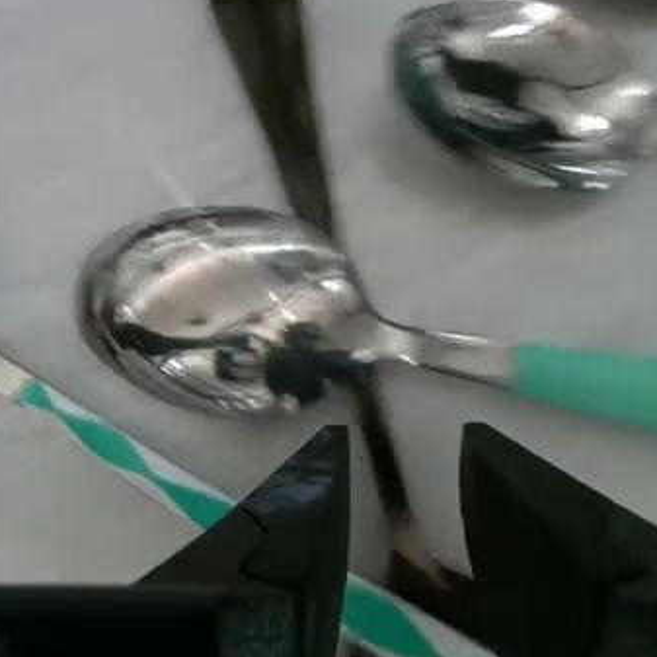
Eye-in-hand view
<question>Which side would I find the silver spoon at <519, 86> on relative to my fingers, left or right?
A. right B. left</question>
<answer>A</answer>
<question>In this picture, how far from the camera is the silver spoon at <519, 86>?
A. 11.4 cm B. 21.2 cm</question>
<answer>A</answer>
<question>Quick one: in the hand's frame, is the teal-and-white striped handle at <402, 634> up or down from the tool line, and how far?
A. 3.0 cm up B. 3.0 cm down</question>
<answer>B</answer>
